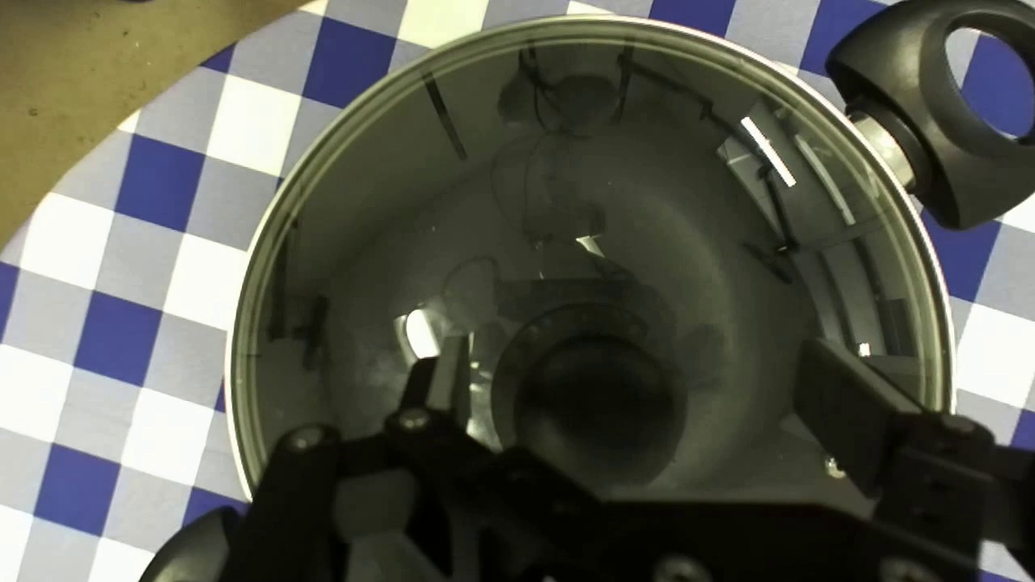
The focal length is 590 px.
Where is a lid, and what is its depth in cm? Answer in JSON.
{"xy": [591, 199], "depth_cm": 30.5}
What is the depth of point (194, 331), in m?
0.322
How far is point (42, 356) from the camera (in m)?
0.328
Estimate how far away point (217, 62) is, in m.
0.314
